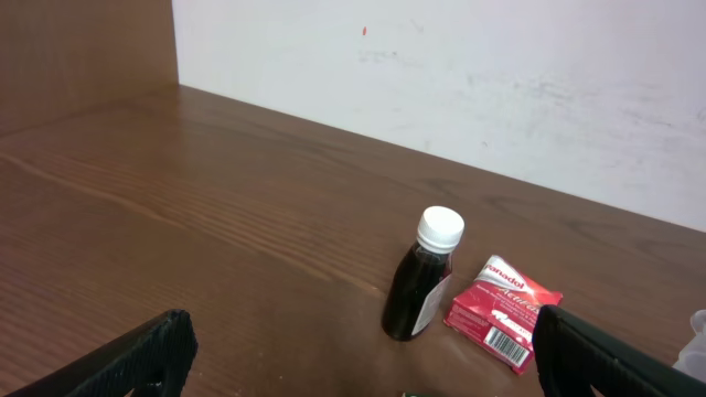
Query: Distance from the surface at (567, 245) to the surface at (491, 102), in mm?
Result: Around 234 millimeters.
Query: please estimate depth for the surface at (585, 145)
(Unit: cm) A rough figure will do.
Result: Approximately 53 centimeters.
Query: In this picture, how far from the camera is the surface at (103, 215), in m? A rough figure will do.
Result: It's roughly 0.36 meters from the lens.
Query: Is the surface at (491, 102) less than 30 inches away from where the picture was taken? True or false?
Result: true
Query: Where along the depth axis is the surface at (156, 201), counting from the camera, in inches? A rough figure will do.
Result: The depth is 15 inches.
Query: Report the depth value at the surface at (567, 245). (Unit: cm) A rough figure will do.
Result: The surface at (567, 245) sits about 45 centimeters away.
